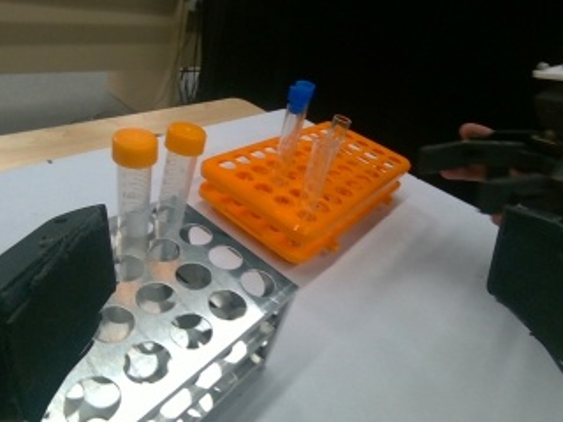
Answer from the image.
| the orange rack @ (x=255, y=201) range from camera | 31.5 centimetres |
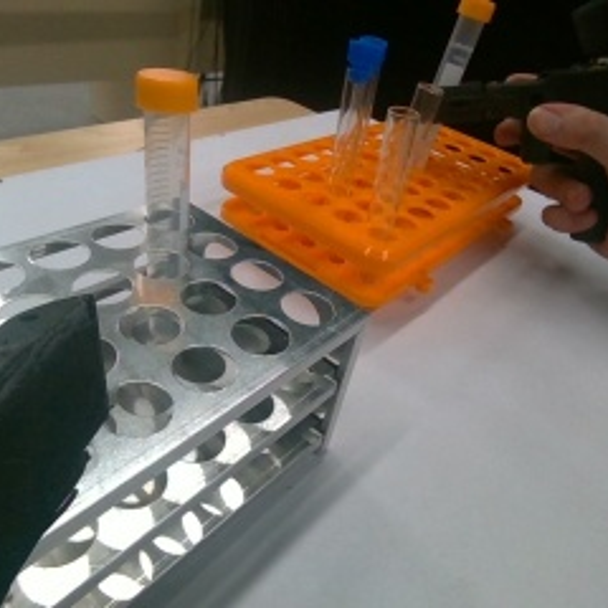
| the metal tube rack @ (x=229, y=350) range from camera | 16.3 centimetres |
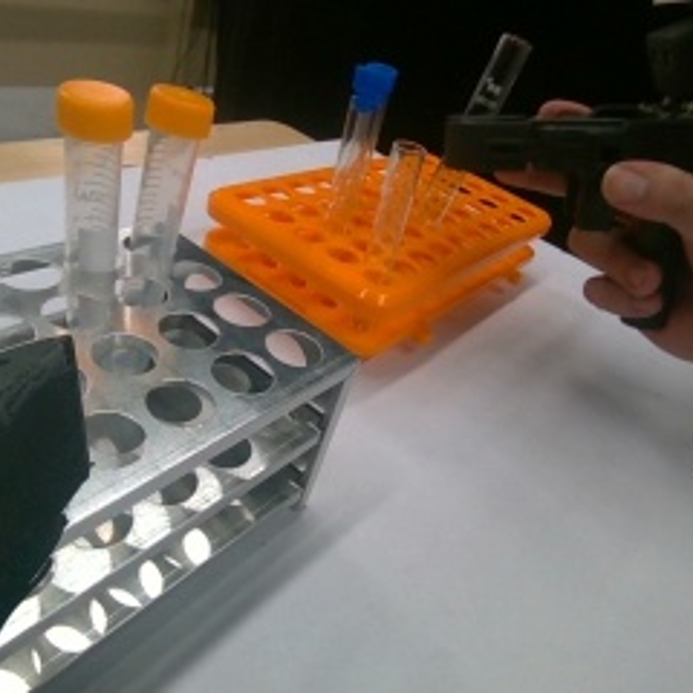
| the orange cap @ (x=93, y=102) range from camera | 17.1 centimetres |
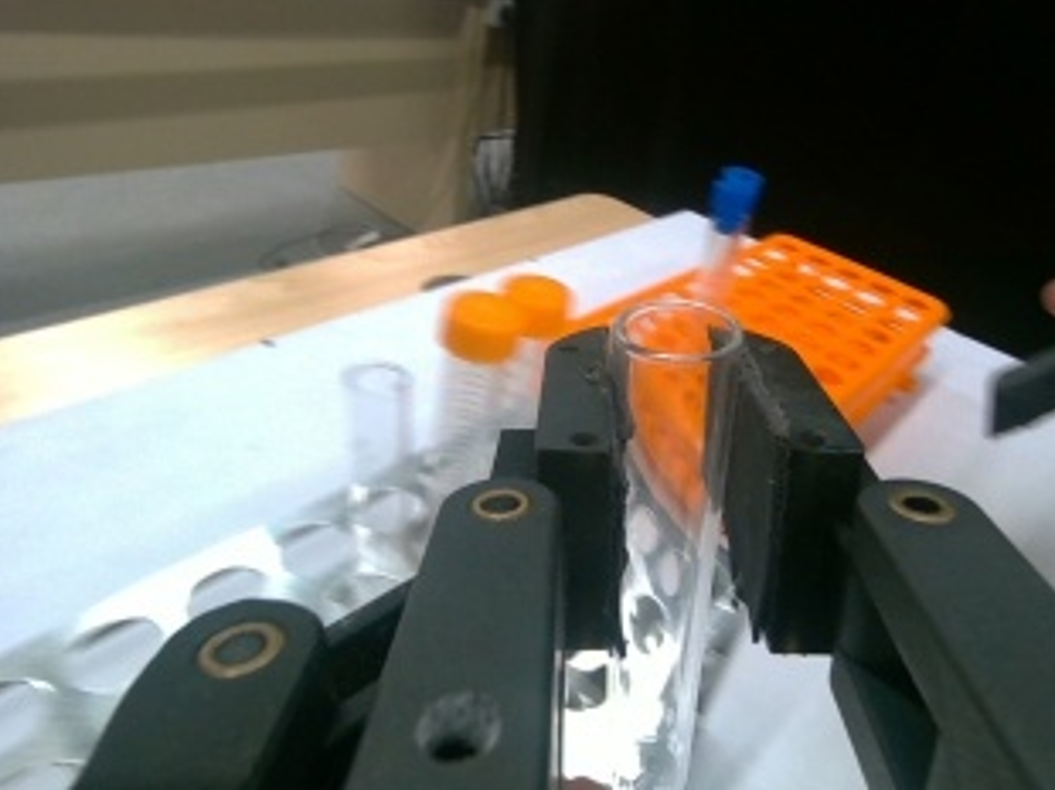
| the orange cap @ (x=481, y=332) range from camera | 18.7 centimetres |
